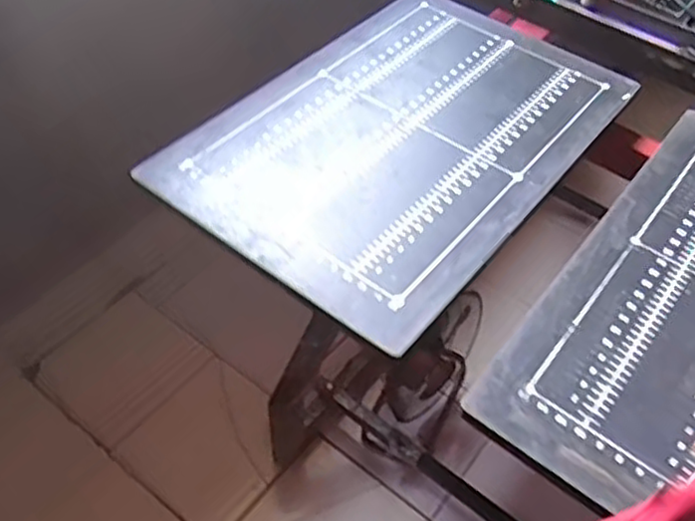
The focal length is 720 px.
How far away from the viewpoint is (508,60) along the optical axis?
3.551ft

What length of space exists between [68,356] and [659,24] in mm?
1458

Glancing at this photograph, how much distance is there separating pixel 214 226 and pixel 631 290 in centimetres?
47.4

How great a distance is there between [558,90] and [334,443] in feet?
3.090

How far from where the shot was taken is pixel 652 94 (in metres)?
1.100

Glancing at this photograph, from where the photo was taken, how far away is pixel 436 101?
1.001 metres

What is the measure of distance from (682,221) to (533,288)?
1035 mm

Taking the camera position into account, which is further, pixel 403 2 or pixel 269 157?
pixel 403 2

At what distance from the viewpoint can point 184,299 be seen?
5.998 ft

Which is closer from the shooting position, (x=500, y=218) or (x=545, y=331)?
(x=545, y=331)

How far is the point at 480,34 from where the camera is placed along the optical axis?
3.687ft

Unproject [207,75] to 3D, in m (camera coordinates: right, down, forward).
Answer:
(-0.374, -0.497, 1.912)

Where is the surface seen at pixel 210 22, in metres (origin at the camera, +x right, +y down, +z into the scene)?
(-0.370, -0.644, 1.923)

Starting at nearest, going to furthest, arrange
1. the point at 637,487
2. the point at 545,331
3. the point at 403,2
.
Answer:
1. the point at 637,487
2. the point at 545,331
3. the point at 403,2

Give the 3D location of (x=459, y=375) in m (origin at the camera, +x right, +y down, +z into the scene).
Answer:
(0.266, 0.270, 1.706)

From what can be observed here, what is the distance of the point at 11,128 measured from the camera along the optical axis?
5.562 feet

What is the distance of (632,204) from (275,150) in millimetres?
455

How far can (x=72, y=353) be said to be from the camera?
1753mm

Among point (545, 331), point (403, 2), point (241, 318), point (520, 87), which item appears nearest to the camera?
point (545, 331)

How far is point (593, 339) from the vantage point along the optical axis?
0.745m

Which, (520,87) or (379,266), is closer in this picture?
(379,266)

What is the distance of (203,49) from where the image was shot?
1931 mm

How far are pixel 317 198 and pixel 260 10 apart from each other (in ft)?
4.191
